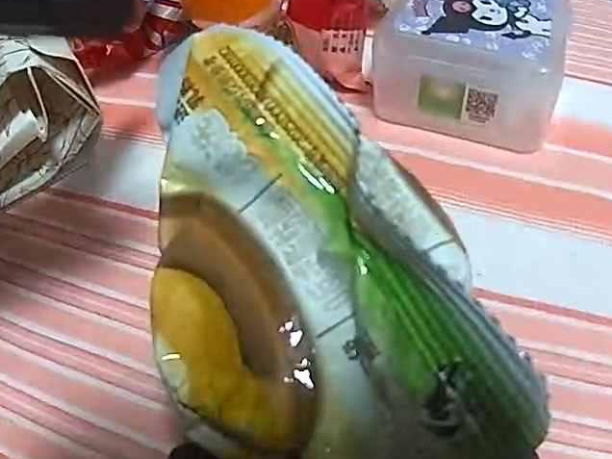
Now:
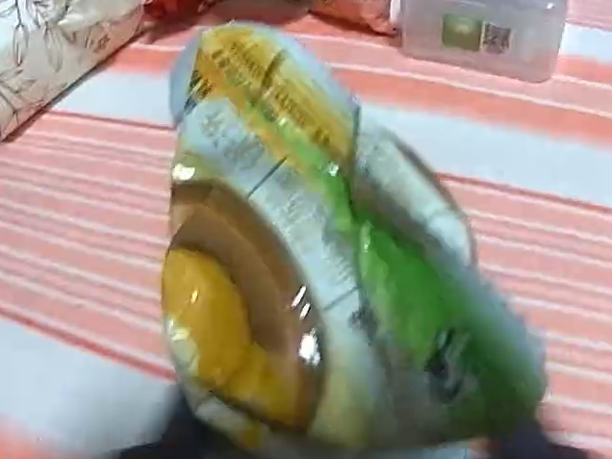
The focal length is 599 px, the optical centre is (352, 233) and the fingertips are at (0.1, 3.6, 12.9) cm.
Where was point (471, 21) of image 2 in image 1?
[452, 85]
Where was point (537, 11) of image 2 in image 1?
[528, 74]
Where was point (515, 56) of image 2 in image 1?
[501, 124]
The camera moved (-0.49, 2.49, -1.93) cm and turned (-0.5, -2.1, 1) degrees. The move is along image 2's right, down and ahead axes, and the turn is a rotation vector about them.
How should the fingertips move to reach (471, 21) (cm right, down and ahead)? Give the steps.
Match in image 1: (452, 85)
Lens distortion: too large to triangulate
Depth ≈ 18.9 cm
Right of the camera ≈ 4.0 cm
Down from the camera ≈ -7.1 cm
Offset = (right, down, depth) - fingertips = (4.0, -7.1, 18.9) - (0.1, 3.6, 12.9) = (3.9, -10.7, 6.0) cm
Between the fingers? no
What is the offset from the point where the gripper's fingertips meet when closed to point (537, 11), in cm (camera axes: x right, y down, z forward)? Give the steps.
Match in image 1: (528, 74)
Lens distortion: too large to triangulate
Depth ≈ 17.8 cm
Right of the camera ≈ 6.0 cm
Down from the camera ≈ -7.2 cm
Offset = (right, down, depth) - fingertips = (6.0, -7.2, 17.8) - (0.1, 3.6, 12.9) = (5.9, -10.8, 4.9) cm
Between the fingers? no
